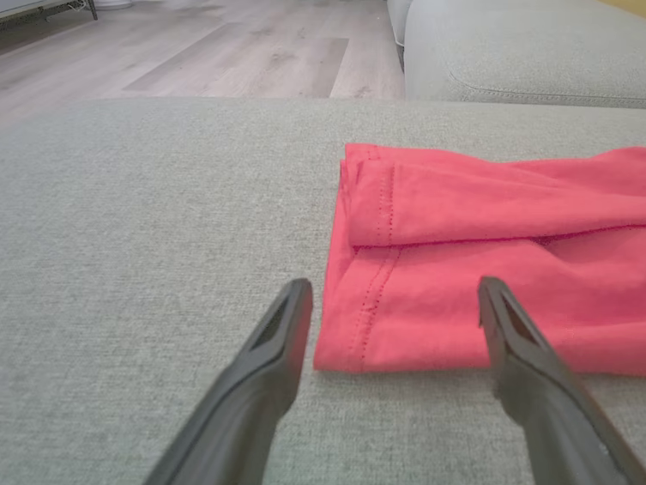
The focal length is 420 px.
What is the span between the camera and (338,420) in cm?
13.5

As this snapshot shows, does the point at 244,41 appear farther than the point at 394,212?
Yes

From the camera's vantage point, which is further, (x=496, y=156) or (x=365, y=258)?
(x=496, y=156)

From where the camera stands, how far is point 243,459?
6.8cm

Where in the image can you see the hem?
(359,316)

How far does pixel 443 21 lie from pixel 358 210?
0.802m

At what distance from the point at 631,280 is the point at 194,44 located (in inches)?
88.88

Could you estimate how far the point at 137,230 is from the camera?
221 millimetres

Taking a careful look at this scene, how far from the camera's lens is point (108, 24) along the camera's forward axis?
7.998 feet

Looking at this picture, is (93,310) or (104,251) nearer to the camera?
(93,310)

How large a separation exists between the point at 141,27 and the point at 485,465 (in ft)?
8.895

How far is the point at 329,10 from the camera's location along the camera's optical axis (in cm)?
278.5

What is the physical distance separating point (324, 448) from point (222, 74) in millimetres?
1754

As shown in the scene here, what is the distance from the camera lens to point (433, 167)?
19.8 cm

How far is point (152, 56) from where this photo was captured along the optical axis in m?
1.923

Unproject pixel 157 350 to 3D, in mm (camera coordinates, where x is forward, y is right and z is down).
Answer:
(163, -60, 40)

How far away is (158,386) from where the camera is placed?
0.152 metres

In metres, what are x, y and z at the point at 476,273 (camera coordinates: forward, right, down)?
(0.159, 0.061, 0.012)
